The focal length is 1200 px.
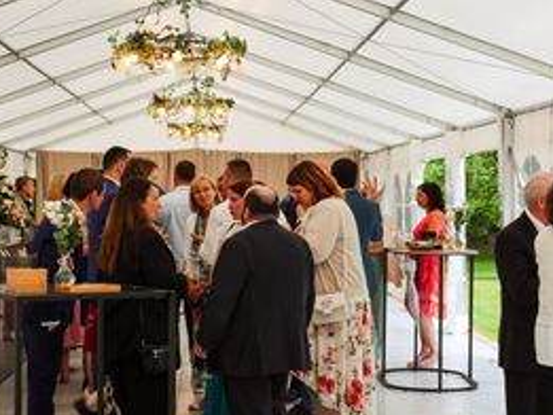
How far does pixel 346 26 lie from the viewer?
32.7 feet

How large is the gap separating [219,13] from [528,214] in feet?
22.2

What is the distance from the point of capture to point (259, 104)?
18.3 m

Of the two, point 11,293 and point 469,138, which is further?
point 469,138

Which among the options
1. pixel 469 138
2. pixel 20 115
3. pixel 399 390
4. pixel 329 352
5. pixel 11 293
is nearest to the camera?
pixel 11 293

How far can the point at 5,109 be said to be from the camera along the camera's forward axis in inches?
566

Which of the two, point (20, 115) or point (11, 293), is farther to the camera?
point (20, 115)

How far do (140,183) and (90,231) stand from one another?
3.55ft

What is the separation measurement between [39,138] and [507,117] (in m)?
9.59

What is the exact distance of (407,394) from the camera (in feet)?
29.8

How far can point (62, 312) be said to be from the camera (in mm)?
6172

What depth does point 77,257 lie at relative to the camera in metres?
7.38

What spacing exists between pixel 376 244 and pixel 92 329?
2.38 meters

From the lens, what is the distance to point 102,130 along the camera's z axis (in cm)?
1981

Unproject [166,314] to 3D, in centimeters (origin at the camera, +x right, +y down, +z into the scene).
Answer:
(-53, 51, 570)

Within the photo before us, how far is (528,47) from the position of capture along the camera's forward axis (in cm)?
814

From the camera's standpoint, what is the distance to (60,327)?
6220 millimetres

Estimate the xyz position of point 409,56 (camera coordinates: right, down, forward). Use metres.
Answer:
(1.12, -1.28, 10.21)

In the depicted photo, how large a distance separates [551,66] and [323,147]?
471 inches

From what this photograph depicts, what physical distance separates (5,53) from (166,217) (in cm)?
353

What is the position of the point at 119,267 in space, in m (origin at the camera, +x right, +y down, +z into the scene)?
(-0.73, 0.28, 5.56)

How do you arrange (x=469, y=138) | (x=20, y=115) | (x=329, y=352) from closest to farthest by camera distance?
(x=329, y=352) < (x=469, y=138) < (x=20, y=115)

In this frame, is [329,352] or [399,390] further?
[399,390]
